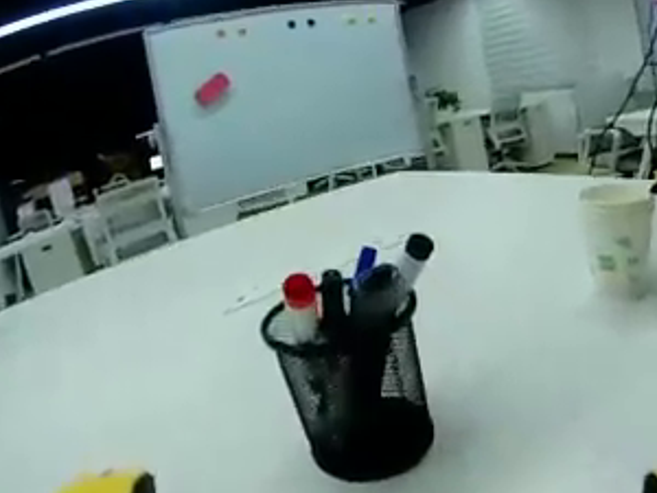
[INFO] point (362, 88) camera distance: 1520 millimetres.
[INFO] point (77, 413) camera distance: 411 millimetres.
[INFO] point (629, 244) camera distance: 334 millimetres.
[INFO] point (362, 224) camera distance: 852 millimetres.
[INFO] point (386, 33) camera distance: 1524 millimetres.
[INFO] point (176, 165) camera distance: 1315 millimetres.
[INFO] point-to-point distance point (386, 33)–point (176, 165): 856 millimetres.
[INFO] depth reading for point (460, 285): 487 millimetres.
